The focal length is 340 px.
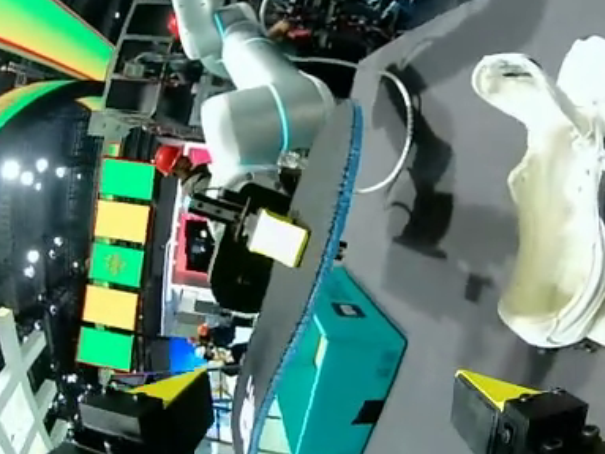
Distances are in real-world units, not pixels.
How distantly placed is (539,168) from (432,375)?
336 mm

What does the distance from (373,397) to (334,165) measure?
0.484 metres

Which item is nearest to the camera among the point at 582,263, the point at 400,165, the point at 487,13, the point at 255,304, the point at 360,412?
the point at 582,263

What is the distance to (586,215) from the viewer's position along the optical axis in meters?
0.162

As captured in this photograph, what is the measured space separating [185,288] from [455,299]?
6769mm

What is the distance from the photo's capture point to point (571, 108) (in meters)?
0.155

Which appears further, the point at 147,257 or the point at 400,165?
the point at 147,257

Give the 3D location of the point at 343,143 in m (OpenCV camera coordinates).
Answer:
(0.019, -0.041, 0.159)

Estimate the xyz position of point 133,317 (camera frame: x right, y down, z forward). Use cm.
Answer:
(-377.4, 186.0, 650.2)

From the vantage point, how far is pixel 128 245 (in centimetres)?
637.1

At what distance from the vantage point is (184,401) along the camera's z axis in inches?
3.17

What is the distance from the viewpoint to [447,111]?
0.495 metres

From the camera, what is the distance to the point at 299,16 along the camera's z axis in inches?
88.63

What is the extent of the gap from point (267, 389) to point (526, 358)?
0.279 m

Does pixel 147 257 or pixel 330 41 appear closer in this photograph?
pixel 330 41

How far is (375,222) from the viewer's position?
0.695 metres

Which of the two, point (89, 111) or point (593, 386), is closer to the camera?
point (593, 386)

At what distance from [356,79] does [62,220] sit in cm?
683.9

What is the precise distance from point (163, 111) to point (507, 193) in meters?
2.506

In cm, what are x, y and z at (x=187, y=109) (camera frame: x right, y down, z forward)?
(-91.8, -91.8, 240.7)

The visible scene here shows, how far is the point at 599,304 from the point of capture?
166mm

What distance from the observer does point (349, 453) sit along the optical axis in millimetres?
537

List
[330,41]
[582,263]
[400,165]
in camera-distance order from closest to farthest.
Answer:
[582,263]
[400,165]
[330,41]
